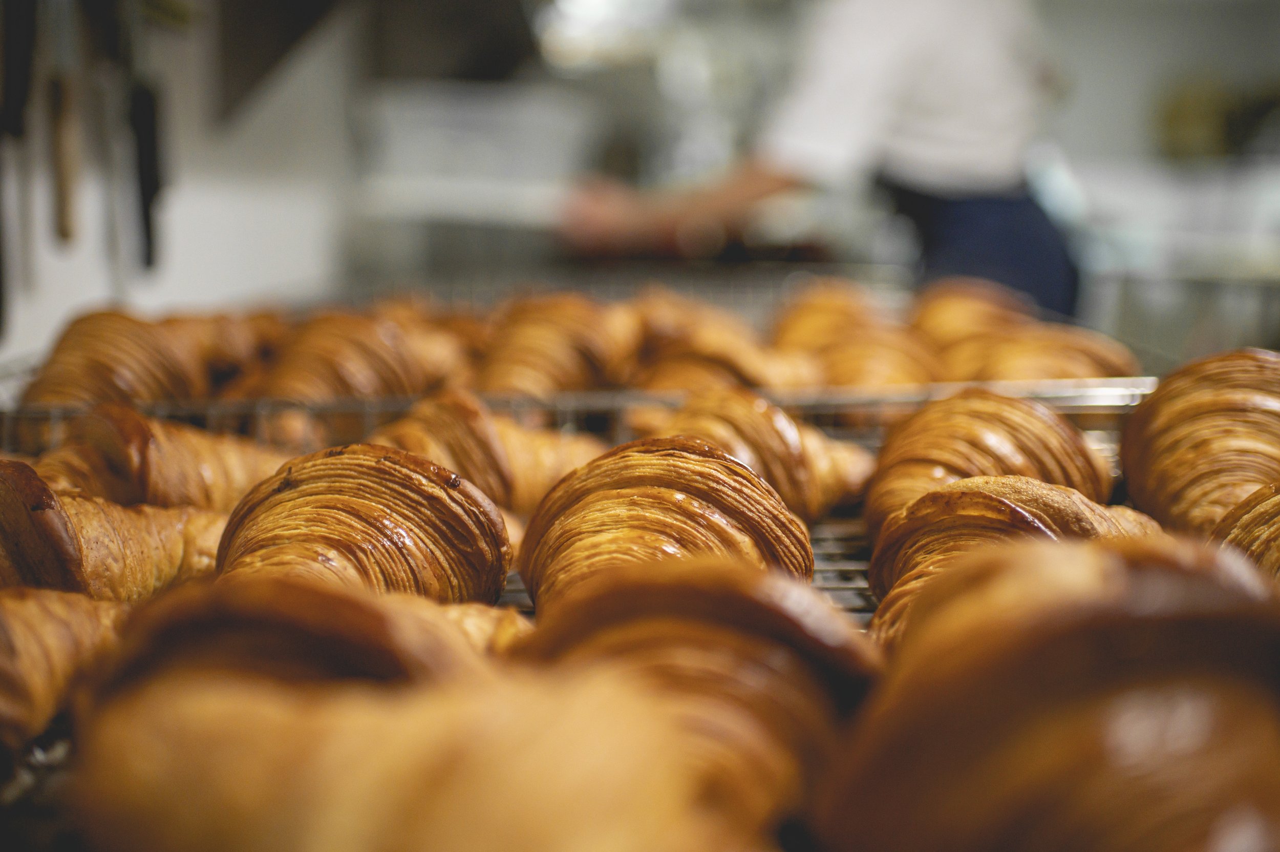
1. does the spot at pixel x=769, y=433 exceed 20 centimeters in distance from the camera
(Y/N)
Y.
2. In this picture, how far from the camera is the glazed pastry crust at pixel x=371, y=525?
It's roughly 37.1 centimeters from the lens.
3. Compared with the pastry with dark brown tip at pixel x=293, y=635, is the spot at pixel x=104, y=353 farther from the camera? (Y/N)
Y.
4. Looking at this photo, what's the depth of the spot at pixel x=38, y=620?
It's 34.0 centimeters away.
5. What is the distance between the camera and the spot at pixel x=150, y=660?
Approximately 29.9 centimeters.
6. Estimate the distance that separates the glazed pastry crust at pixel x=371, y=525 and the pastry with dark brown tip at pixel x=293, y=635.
Best guess: 7.7 centimeters.
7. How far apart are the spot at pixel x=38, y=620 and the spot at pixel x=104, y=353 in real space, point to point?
19.5 centimeters or so.
